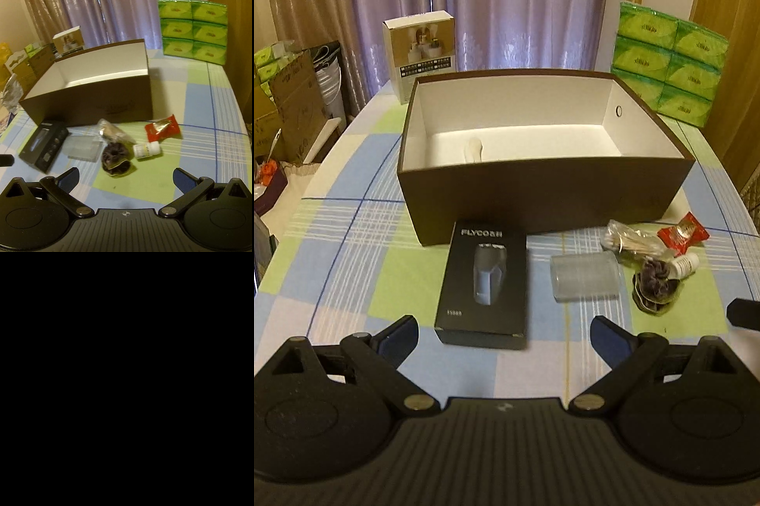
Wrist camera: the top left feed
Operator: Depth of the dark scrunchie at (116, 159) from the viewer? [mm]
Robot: About 242 mm.
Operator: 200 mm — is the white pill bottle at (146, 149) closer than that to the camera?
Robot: Nope.
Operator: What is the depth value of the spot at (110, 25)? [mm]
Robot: About 1237 mm.
